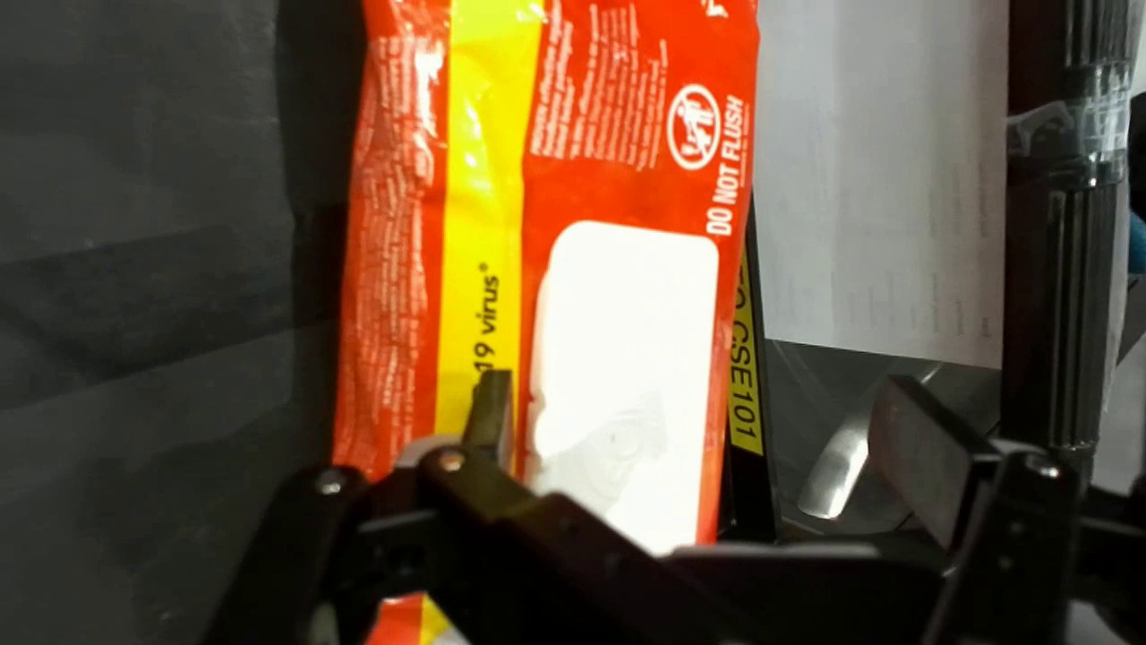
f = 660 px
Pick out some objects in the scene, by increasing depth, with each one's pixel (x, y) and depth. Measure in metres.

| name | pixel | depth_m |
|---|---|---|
| red wet wipes pack | [553, 193] | 0.171 |
| white paper sheet | [879, 182] | 0.323 |

